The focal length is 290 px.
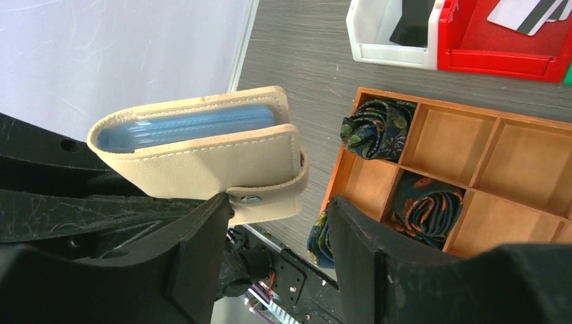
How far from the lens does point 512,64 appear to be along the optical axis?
30.7 centimetres

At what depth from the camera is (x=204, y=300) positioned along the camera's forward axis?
10.2cm

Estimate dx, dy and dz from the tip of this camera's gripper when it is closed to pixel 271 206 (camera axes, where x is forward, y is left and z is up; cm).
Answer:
(1.4, 0.3, -0.5)

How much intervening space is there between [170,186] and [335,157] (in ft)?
1.26

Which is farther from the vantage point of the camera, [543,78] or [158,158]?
[543,78]

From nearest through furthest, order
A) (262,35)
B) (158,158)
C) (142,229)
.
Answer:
(158,158)
(142,229)
(262,35)

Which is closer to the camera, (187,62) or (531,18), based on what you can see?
(531,18)

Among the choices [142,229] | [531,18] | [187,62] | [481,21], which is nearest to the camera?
[142,229]

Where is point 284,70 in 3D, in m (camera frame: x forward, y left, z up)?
(0.564, -0.005, 0.184)

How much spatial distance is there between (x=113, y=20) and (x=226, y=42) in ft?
0.83

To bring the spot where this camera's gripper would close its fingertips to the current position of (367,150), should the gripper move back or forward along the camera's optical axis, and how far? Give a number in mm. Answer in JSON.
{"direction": "forward", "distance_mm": 221}

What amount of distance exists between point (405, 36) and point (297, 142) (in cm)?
38.8

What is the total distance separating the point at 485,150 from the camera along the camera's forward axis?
0.31 meters

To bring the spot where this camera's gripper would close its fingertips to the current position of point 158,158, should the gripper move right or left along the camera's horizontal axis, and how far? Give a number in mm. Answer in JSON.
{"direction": "left", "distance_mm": 42}

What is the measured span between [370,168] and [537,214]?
200 millimetres

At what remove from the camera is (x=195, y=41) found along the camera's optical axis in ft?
2.13

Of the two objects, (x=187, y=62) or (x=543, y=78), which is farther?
(x=187, y=62)

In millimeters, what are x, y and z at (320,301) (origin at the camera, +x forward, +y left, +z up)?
(497, -64, -232)

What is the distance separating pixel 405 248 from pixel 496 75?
1.225 ft

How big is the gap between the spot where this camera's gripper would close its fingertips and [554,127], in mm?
309

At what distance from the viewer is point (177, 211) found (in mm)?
144

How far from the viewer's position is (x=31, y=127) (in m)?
0.13

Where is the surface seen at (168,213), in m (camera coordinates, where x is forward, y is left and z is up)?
(0.143, 0.056, -0.024)

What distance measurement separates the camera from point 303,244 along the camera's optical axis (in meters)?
0.53

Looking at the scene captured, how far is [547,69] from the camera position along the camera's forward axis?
28.8 centimetres

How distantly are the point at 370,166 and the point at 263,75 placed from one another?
11.83 inches

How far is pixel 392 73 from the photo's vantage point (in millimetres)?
430
